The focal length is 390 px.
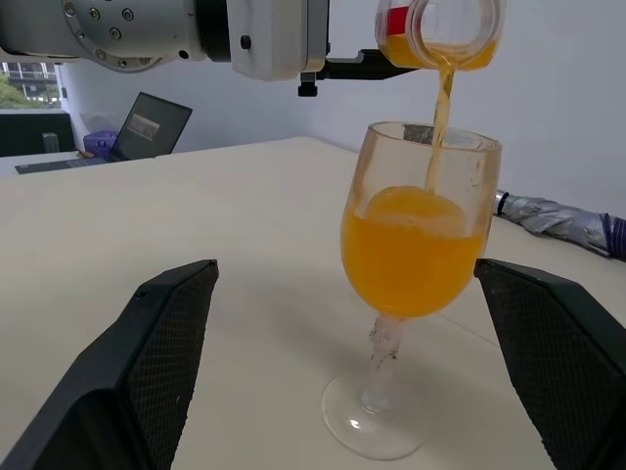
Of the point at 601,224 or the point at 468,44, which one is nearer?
the point at 468,44

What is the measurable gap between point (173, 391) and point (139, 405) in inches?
0.47

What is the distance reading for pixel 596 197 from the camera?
0.529 meters

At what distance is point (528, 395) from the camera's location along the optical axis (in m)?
0.079

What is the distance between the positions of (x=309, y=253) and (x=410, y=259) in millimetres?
253

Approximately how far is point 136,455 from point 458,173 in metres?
0.147

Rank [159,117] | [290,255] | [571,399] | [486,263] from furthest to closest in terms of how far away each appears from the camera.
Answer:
[159,117] > [290,255] > [486,263] > [571,399]

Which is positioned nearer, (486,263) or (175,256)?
(486,263)

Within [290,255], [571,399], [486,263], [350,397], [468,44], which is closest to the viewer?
[571,399]

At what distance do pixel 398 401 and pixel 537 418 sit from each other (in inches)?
7.37

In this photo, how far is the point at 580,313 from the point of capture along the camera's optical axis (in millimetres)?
69

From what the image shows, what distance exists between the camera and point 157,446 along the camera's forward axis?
66 mm

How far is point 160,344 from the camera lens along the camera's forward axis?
0.225 ft

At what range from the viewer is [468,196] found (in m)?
0.163

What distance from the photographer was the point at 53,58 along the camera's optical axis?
207 millimetres

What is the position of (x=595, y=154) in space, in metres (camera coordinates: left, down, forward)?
(-0.395, -0.110, 0.517)

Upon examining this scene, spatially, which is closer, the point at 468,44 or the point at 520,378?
the point at 520,378

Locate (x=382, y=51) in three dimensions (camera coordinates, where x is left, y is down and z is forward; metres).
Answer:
(-0.038, -0.089, 0.186)

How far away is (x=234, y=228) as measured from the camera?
17.88 inches

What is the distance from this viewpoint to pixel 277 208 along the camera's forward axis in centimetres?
52.0

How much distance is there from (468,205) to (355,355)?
159 millimetres

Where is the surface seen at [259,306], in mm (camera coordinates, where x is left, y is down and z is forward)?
(39, 61, 325)

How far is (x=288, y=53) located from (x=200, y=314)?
10.6 centimetres
